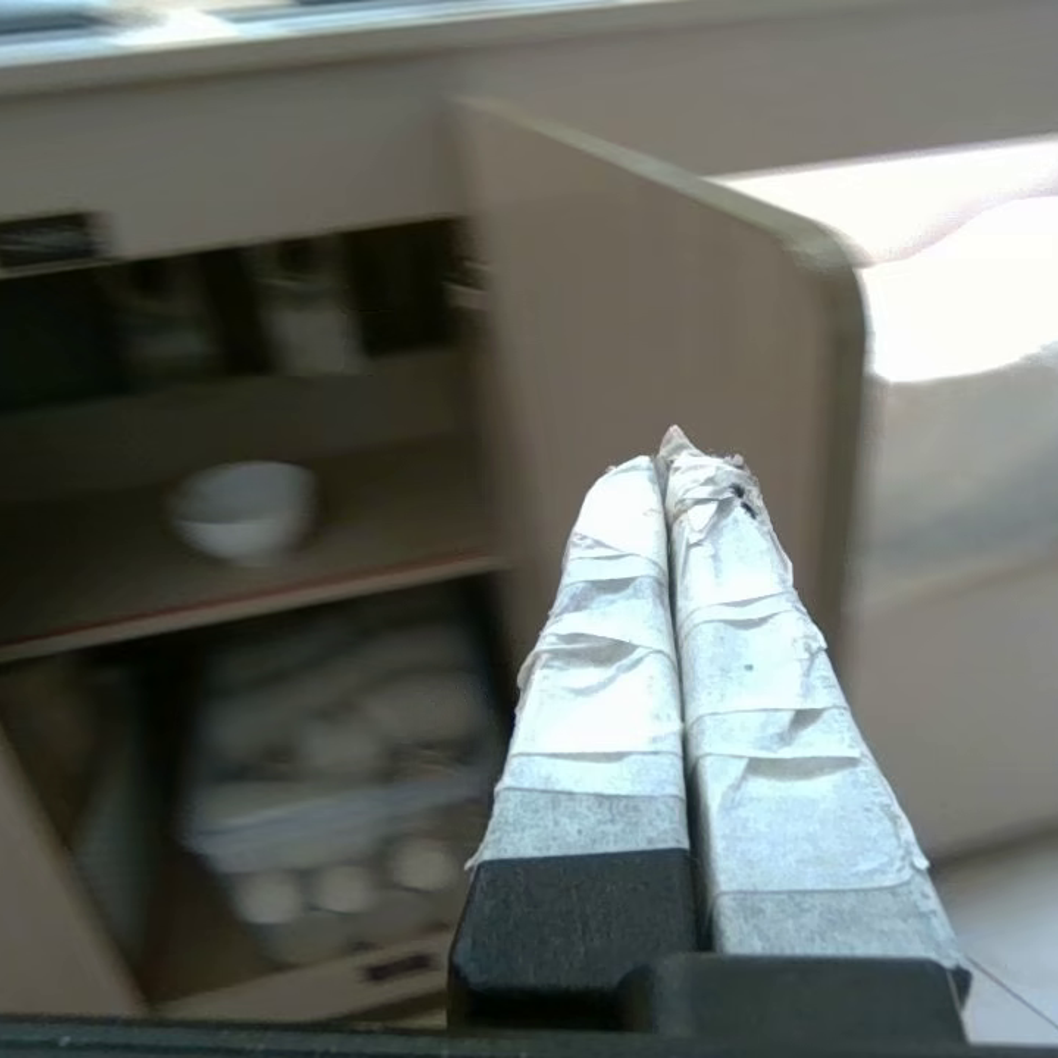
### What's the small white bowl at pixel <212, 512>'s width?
Roughly 12.0 centimetres.

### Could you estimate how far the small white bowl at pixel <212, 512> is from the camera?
Roughly 86.2 centimetres.

